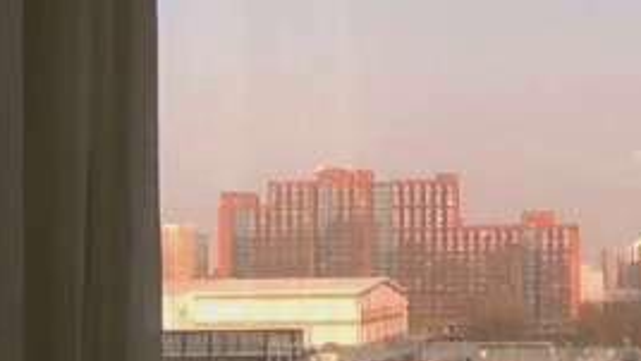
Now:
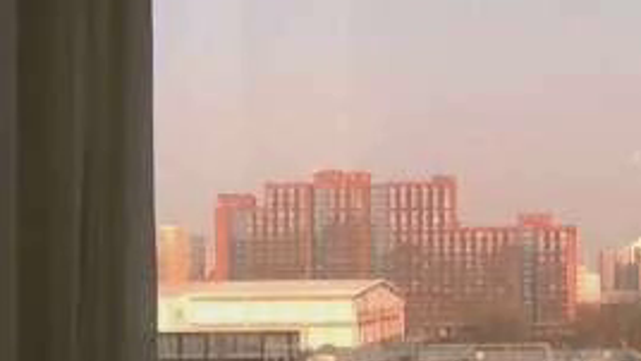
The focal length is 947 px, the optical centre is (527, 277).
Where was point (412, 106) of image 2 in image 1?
[415, 104]
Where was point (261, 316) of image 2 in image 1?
[264, 315]
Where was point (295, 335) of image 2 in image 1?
[298, 334]
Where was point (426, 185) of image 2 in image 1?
[430, 183]
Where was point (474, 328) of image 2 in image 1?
[477, 327]
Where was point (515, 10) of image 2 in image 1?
[518, 9]
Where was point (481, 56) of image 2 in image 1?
[485, 54]
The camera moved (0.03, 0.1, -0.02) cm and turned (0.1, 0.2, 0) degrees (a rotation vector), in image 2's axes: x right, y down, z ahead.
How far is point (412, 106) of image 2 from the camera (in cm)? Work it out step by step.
Same point in image 1: (415, 104)
Lens distortion: small
Corrected for the turn = (415, 104) rotated by (-0.1, -0.2, 0) degrees = (412, 106)
Shift in x = 412 − 412 = 0 px, too small to triangulate
Depth by eye ≈ 137.4 cm
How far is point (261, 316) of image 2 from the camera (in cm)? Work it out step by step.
Same point in image 1: (264, 315)
Lens distortion: small
Corrected for the turn = (264, 315) rotated by (-0.1, -0.2, 0) degrees = (260, 317)
Shift in x = 260 − 261 = -1 px, too small to triangulate
Depth by eye ≈ 138.3 cm
